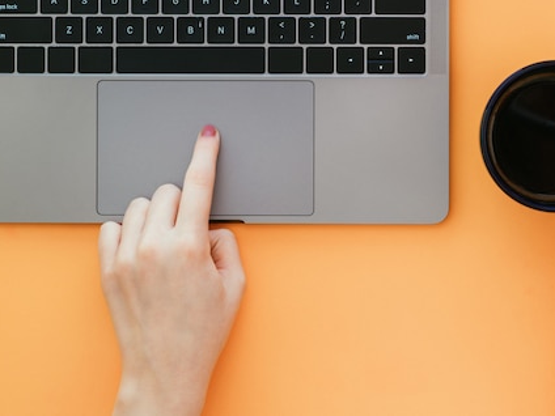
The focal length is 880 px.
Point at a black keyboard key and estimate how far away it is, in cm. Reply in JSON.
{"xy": [191, 60], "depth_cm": 54.8}
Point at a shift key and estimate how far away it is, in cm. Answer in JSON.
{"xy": [20, 30], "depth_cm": 54.9}
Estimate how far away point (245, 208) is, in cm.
55.1
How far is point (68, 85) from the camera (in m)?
0.55
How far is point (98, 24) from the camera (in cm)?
54.8
